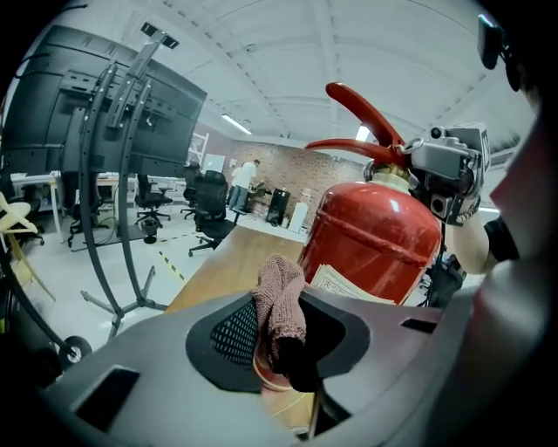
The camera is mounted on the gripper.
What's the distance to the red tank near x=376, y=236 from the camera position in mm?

72 millimetres

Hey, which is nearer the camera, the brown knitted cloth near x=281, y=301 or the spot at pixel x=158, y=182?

the brown knitted cloth near x=281, y=301

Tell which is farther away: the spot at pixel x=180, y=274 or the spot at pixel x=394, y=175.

the spot at pixel x=180, y=274

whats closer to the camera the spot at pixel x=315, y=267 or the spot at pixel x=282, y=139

the spot at pixel x=315, y=267

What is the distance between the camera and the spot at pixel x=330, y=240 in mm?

99 millimetres

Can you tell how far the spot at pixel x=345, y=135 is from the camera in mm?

2725 millimetres

